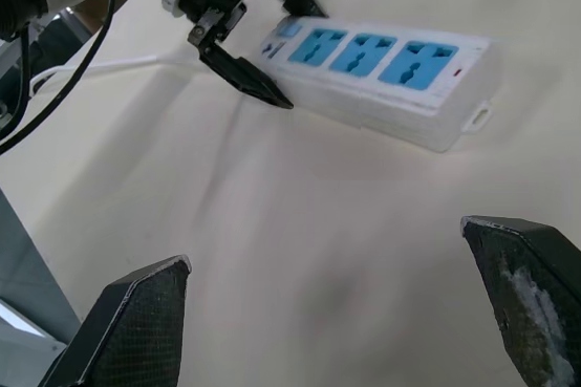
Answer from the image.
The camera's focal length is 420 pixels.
A gripper closing on the white charger needs an opening of about 6 cm.
The z-distance from the camera to the white charger is 20 cm.
